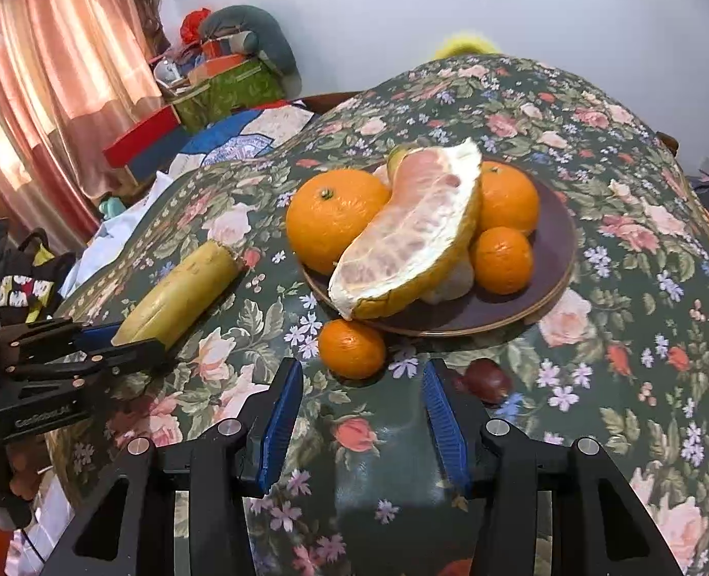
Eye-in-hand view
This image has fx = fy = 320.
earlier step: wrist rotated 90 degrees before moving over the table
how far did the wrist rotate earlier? 90 degrees
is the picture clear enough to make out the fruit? yes, the fruit is well lit and easy to make out.
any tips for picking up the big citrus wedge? grip it gently by the thick rind so the soft flesh doesn't get squashed.
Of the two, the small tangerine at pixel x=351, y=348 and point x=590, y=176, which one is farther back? point x=590, y=176
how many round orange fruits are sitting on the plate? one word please three
